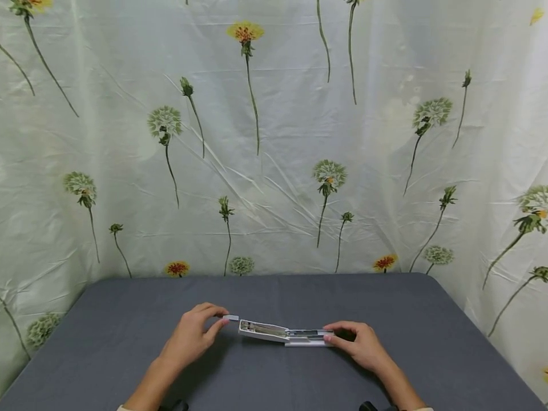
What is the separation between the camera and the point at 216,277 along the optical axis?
2.640ft

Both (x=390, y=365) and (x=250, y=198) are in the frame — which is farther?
(x=250, y=198)

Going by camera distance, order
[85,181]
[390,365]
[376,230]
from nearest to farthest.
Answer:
1. [390,365]
2. [85,181]
3. [376,230]

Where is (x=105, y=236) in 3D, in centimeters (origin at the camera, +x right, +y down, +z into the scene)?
(-45.6, 9.2, 71.4)

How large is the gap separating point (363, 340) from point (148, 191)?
0.617m

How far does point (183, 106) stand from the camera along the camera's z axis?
0.580m

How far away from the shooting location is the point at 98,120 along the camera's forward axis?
57.0 centimetres

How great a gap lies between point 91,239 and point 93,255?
0.057 meters

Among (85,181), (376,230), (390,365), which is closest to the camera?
(390,365)

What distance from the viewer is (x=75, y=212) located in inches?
26.24

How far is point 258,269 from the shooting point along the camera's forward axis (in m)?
0.801

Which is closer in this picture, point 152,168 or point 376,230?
point 152,168

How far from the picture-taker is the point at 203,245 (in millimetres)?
758

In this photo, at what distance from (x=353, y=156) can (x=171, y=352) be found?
1.910ft

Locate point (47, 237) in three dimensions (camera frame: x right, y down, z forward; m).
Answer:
(-0.529, 0.083, 0.616)

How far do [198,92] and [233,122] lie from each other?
0.320 feet

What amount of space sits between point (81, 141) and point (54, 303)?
1.418ft

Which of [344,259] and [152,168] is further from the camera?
[344,259]

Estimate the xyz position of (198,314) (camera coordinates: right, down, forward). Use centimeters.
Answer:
(-14.9, 23.7, 52.2)

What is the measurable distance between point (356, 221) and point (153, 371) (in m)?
0.576

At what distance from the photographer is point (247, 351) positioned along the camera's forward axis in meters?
0.585

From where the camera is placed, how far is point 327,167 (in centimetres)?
65.8

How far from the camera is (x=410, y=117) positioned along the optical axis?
626 mm
